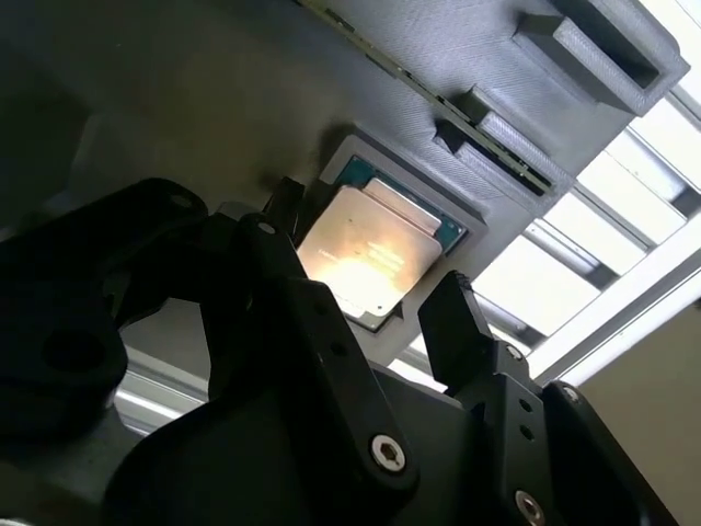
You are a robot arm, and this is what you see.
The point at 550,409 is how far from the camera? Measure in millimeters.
Approximately 105 millimeters.

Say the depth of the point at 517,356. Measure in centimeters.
I'd say 12.1 centimeters.

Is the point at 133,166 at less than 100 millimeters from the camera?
No

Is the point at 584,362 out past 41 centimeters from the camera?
No

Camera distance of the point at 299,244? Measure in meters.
0.146 meters from the camera.

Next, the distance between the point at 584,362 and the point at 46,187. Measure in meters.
Estimated: 0.232 meters.

